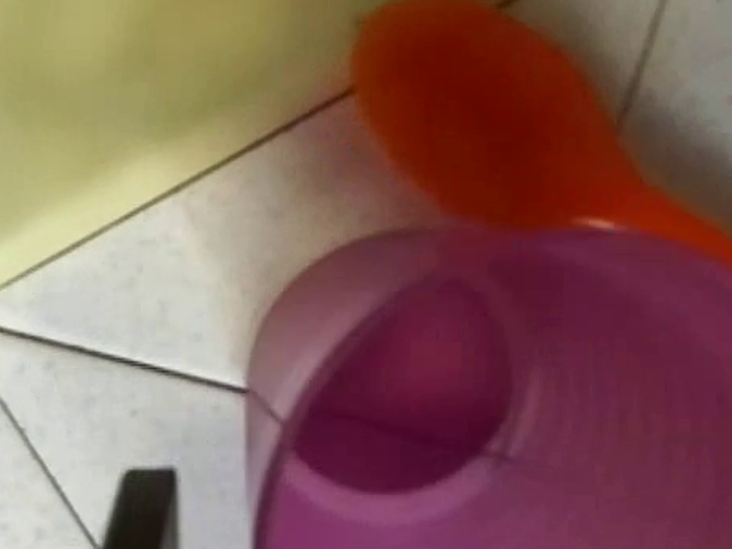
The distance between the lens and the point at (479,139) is 19 cm.
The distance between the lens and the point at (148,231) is 20 cm.
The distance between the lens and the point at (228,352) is 21 cm.
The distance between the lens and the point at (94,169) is 19 cm.
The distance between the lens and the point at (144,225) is 20 cm.
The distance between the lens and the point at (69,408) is 20 cm.
